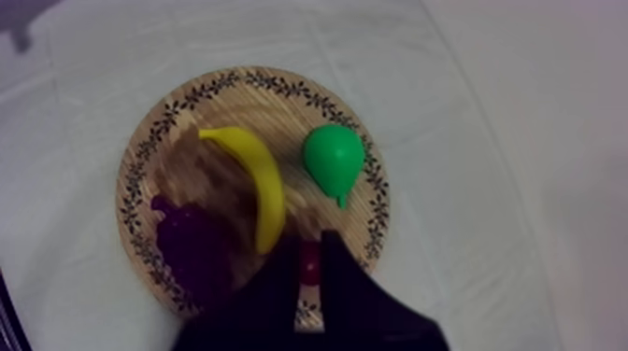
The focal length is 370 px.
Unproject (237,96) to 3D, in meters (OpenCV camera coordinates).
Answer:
(-0.098, -0.091, 0.398)

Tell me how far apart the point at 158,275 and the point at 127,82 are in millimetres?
220

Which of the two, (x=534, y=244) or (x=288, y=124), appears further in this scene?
(x=534, y=244)

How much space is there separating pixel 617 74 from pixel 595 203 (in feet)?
0.59

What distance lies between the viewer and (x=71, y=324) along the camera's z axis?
30.1 centimetres

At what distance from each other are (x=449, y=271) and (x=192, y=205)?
323 mm

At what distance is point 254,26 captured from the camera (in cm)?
42.2

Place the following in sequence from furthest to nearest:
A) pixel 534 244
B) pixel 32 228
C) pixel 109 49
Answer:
pixel 534 244
pixel 109 49
pixel 32 228

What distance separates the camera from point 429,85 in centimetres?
48.2

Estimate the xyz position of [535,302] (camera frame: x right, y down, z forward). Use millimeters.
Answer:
(336, 201, 481)

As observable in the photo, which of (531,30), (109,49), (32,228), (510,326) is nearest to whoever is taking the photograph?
(32,228)

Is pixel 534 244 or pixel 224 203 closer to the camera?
pixel 224 203

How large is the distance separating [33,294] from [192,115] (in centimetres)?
28.0

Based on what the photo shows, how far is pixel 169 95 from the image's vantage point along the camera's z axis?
373mm

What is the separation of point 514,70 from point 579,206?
218mm

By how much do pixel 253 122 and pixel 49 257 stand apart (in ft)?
0.93

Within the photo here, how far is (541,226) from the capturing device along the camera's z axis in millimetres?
483

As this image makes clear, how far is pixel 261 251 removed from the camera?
1.188 ft

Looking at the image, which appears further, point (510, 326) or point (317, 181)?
point (510, 326)

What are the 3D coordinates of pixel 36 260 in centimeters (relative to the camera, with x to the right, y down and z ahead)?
(-31.6, 9.3, 30.0)

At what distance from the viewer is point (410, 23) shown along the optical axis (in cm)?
49.5

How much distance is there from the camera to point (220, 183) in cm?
37.9

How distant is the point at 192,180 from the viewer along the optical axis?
372 mm
